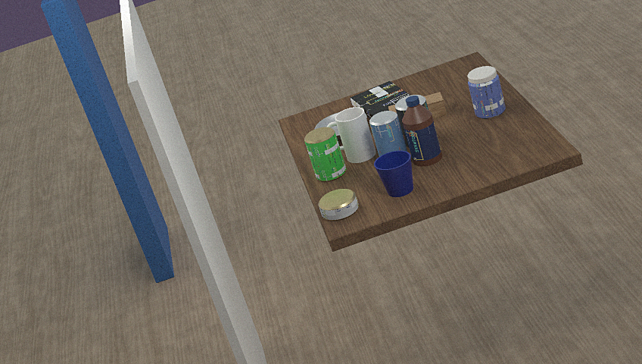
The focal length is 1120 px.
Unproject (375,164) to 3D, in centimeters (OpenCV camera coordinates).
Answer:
(11.9, -3.9, 244.9)

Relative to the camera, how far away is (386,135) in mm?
2530

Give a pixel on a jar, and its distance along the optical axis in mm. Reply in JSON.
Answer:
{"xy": [486, 92], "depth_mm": 2625}

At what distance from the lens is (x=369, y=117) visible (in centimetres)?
285.4

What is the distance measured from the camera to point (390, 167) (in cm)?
248.7

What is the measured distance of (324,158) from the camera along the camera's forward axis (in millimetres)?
2579

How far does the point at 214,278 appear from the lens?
92.63 inches

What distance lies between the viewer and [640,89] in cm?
406.7

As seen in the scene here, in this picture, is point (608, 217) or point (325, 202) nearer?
point (325, 202)

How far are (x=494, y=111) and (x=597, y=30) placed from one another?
2163 mm

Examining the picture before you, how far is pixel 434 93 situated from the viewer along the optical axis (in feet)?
9.433

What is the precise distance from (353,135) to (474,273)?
0.903 meters

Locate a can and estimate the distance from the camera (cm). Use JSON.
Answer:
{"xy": [387, 133], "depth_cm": 252.8}

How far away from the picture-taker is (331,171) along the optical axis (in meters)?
2.595

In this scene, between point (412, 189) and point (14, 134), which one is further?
point (14, 134)

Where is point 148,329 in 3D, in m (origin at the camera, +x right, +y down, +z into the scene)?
(-0.552, 0.472, 3.575)

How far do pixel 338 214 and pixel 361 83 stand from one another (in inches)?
96.98

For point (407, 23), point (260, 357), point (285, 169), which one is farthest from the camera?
point (407, 23)

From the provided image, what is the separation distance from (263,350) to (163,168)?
3.852ft
